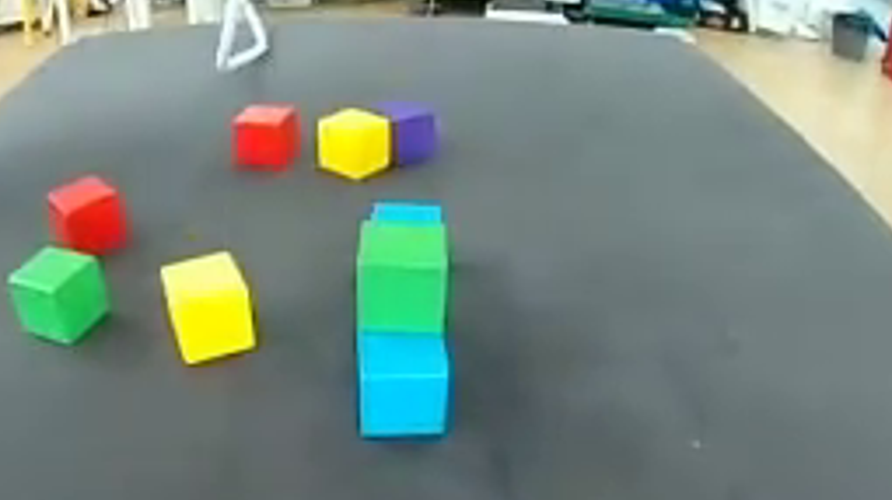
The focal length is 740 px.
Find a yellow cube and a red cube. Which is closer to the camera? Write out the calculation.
Yellow cube: at (208, 295), depth ≈ 28.2 cm
Red cube: at (89, 215), depth ≈ 35.1 cm
Depths: 28.2 < 35.1
Answer: yellow cube
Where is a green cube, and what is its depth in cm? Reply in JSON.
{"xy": [57, 291], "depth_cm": 29.1}
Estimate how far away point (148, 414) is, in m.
0.273
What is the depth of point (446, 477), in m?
0.248
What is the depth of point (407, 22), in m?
0.709
